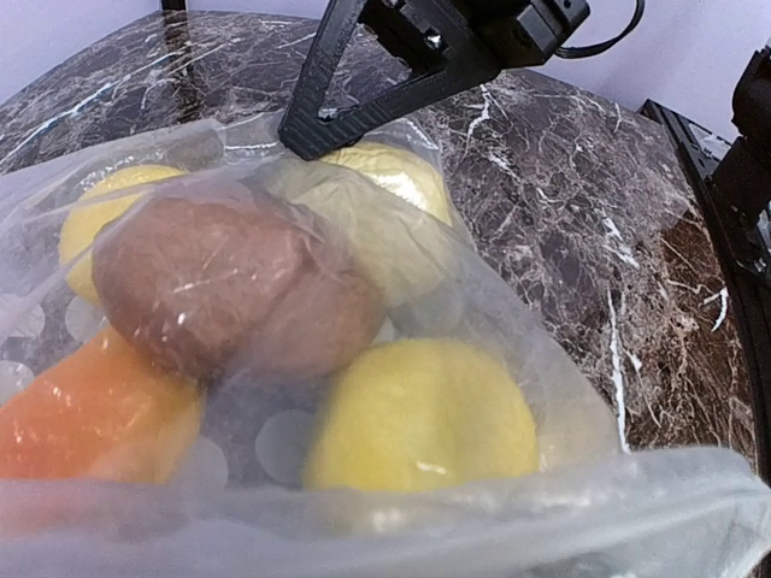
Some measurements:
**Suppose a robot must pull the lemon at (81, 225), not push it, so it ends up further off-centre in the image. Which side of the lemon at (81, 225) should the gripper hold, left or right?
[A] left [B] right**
A

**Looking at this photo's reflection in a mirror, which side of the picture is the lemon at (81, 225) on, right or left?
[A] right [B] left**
A

